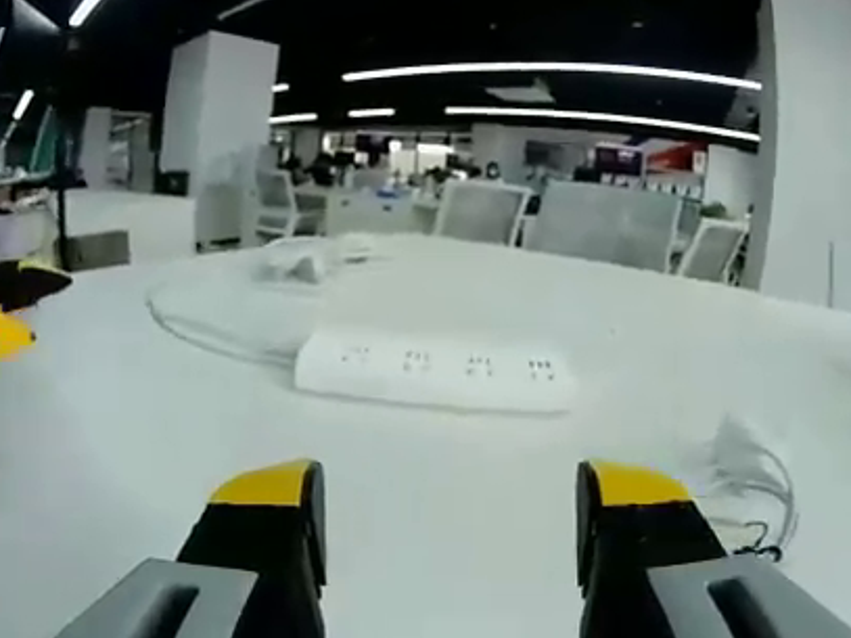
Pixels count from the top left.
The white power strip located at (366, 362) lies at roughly 0.307 meters from the camera.
